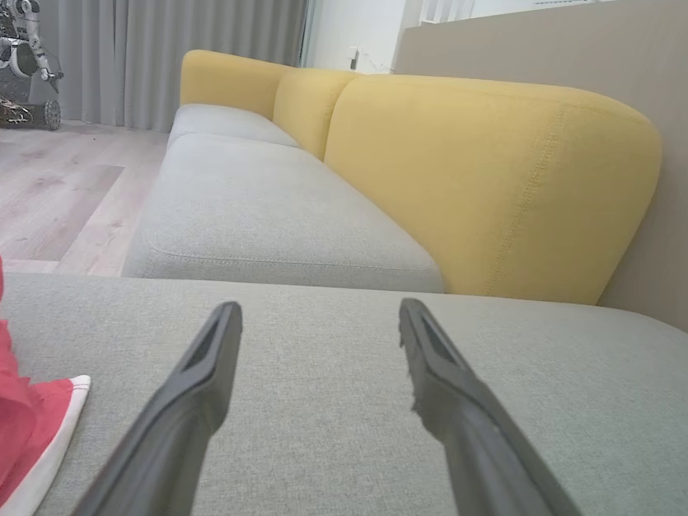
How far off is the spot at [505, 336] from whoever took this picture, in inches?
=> 17.9 in
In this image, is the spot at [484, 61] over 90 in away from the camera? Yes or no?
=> no
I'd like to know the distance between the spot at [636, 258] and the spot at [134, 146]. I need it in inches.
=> 110.7 in
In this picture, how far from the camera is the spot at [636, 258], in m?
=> 0.803 m
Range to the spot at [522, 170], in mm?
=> 691 mm
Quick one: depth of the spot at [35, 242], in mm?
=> 1183 mm
